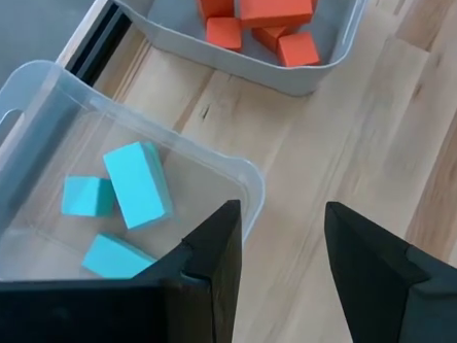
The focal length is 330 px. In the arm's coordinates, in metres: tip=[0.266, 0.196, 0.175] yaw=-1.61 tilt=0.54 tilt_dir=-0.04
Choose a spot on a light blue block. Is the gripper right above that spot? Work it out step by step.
Light blue block: pixel (88, 200)
Going straight down, the gripper lands at: (275, 223)
Gap right in the picture ≈ -0.148 m
Gap up in the picture ≈ 0.017 m
Picture right, in the arm's axes = (cos(yaw), sin(yaw)) = (cos(-1.61), sin(-1.61)) = (-0.039, -0.999)
Picture up, in the arm's axes = (-sin(yaw), cos(yaw)) = (0.999, -0.039)
Move = gap right × picture right + gap up × picture up = -0.148 × (-0.039, -0.999) + 0.017 × (0.999, -0.039) = (0.023, 0.147) m
New position = tip + move = (0.266, 0.196) + (0.023, 0.147) = (0.289, 0.343) m
Distance to move = √(0.023² + 0.147²) = 0.149 m
Lined up (within 0.02 m)? 0.149 ≥ 0.02, so no
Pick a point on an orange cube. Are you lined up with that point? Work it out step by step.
Orange cube: pixel (297, 50)
Going straight down, the gripper lands at: (275, 223)
Gap right in the picture ≈ 0.019 m
Gap up in the picture ≈ 0.145 m
Picture right, in the arm's axes = (cos(yaw), sin(yaw)) = (cos(-1.61), sin(-1.61)) = (-0.039, -0.999)
Picture up, in the arm's axes = (-sin(yaw), cos(yaw)) = (0.999, -0.039)
Move = gap right × picture right + gap up × picture up = 0.019 × (-0.039, -0.999) + 0.145 × (0.999, -0.039) = (0.144, -0.025) m
New position = tip + move = (0.266, 0.196) + (0.144, -0.025) = (0.410, 0.171) m
Distance to move = √(0.144² + (-0.025)²) = 0.146 m
Lined up (within 0.02 m)? 0.146 ≥ 0.02, so no
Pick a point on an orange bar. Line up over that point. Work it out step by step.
Orange bar: pixel (277, 6)
Going straight down, the gripper lands at: (275, 223)
Gap right in the picture ≈ 0.001 m
Gap up in the picture ≈ 0.176 m
Picture right, in the arm's axes = (cos(yaw), sin(yaw)) = (cos(-1.61), sin(-1.61)) = (-0.039, -0.999)
Picture up, in the arm's axes = (-sin(yaw), cos(yaw)) = (0.999, -0.039)
Move = gap right × picture right + gap up × picture up = 0.001 × (-0.039, -0.999) + 0.176 × (0.999, -0.039) = (0.176, -0.008) m
New position = tip + move = (0.266, 0.196) + (0.176, -0.008) = (0.442, 0.188) m
Distance to move = √(0.176² + (-0.008)²) = 0.176 m
Lined up before the move (within 0.02 m)? 0.176 ≥ 0.02, so no
